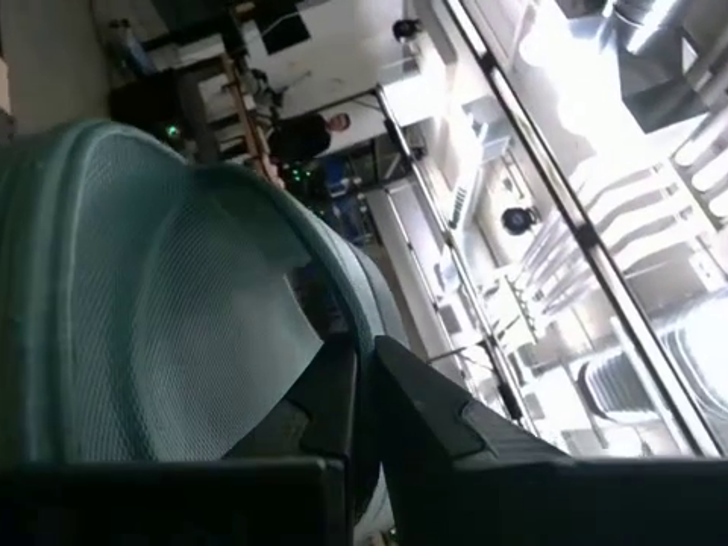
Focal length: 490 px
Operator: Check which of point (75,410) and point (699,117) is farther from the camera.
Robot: point (699,117)
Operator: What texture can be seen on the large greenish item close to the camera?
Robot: It has a fine, woven mesh texture.
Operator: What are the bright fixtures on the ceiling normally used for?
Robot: Lighting the room
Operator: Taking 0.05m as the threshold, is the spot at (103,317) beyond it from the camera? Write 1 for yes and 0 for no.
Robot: 1
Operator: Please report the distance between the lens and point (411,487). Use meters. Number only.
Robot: 0.07
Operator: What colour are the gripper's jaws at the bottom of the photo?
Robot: Black
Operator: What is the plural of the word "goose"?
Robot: Geese
